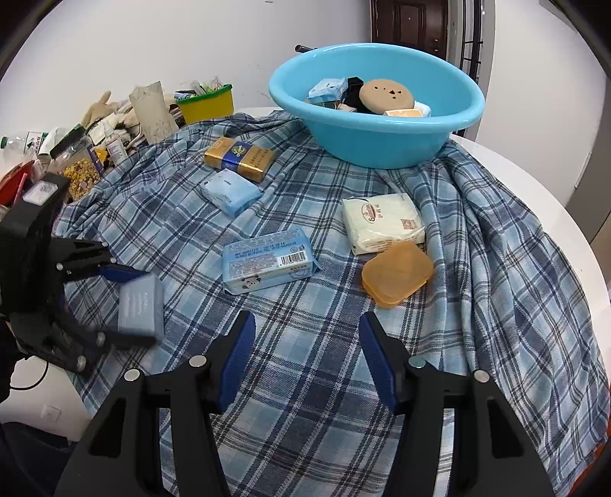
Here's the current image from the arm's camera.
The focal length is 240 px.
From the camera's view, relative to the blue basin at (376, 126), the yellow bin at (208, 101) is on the left.
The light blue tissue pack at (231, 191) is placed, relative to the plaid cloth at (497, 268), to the left in this shot.
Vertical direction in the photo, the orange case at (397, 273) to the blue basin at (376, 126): up.
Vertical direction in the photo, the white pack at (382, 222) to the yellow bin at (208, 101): up.
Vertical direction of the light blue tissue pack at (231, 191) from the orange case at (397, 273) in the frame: up
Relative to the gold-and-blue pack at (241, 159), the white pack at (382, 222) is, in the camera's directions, 15.5 cm to the right, 9.4 cm down and 7.0 cm back.
